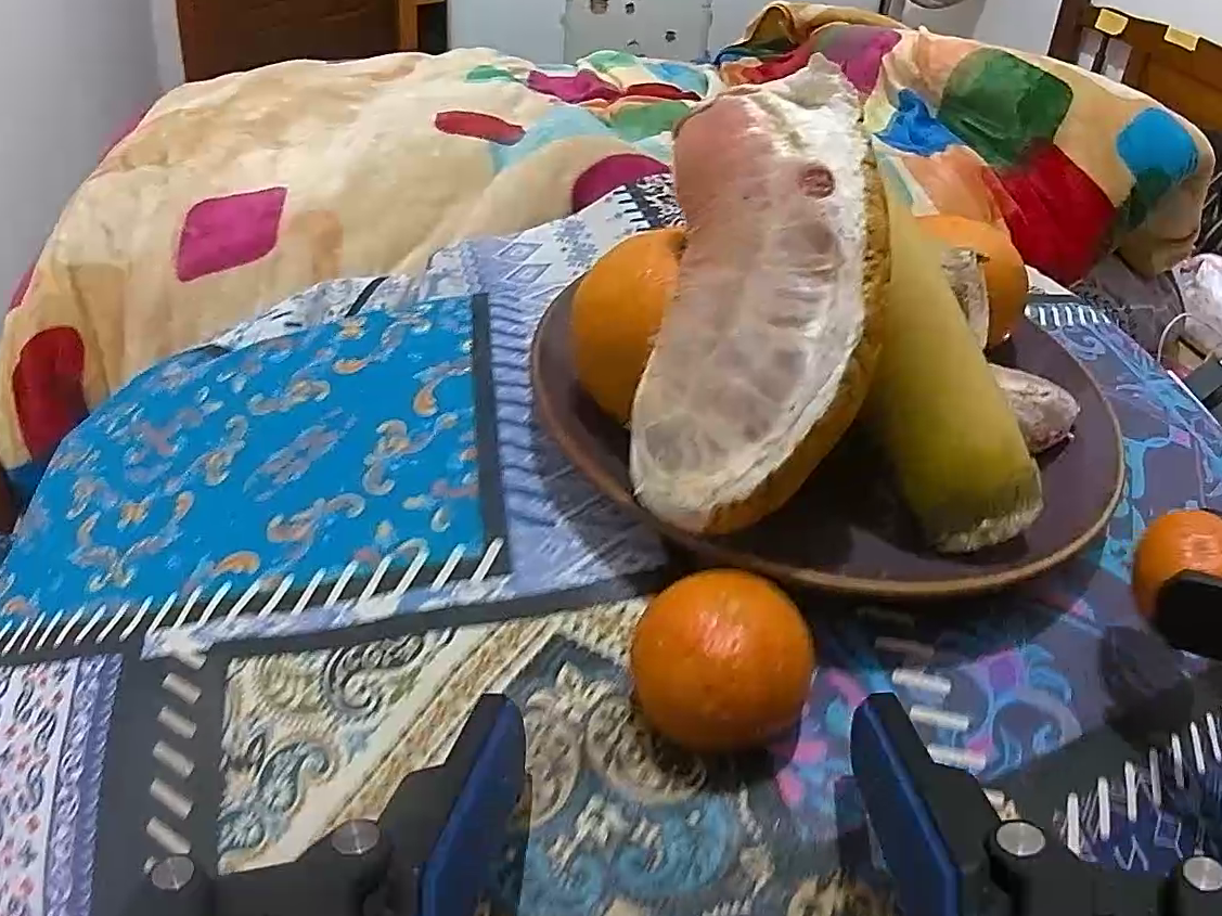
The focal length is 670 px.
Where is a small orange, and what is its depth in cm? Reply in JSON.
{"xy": [721, 658], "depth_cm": 12.0}
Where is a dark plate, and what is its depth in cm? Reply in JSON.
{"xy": [848, 536], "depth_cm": 16.4}
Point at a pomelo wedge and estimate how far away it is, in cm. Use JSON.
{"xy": [770, 339], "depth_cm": 13.0}
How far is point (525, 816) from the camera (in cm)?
12.2
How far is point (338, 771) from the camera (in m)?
0.12
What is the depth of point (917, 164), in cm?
52.9
